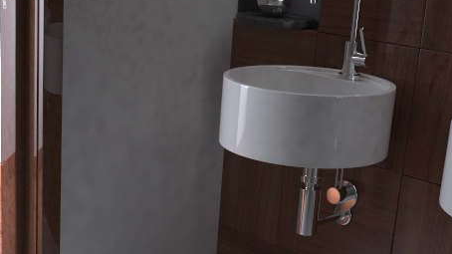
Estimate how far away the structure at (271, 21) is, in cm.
246.7
